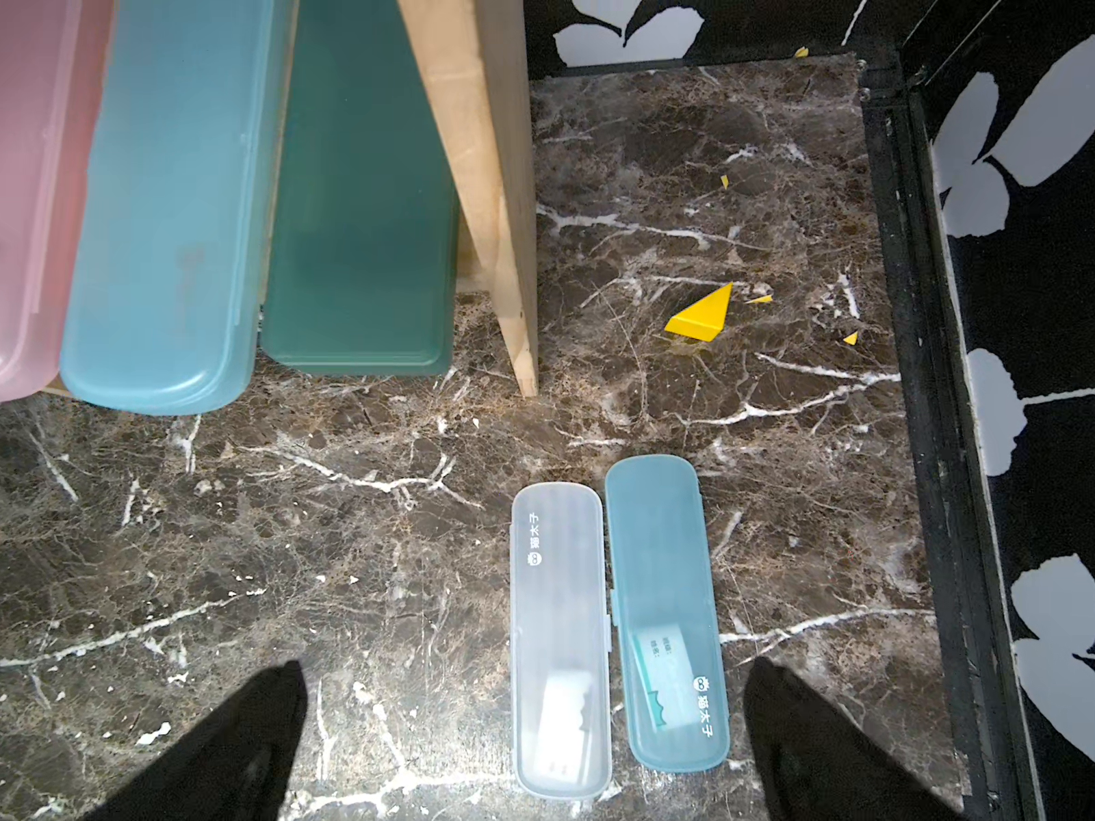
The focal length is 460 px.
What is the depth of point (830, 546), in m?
0.369
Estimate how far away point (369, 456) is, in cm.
41.1
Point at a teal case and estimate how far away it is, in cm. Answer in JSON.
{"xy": [664, 608], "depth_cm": 35.5}
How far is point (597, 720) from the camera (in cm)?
35.0
